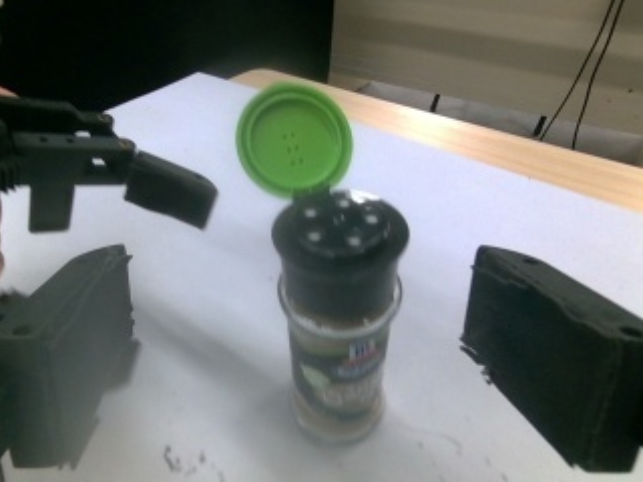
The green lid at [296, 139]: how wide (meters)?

0.040 m.

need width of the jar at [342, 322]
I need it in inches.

1.4 in.

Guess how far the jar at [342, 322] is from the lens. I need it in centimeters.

13.6 cm.

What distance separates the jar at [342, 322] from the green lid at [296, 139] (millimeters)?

65 mm.

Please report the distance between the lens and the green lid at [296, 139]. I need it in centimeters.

15.5 cm.

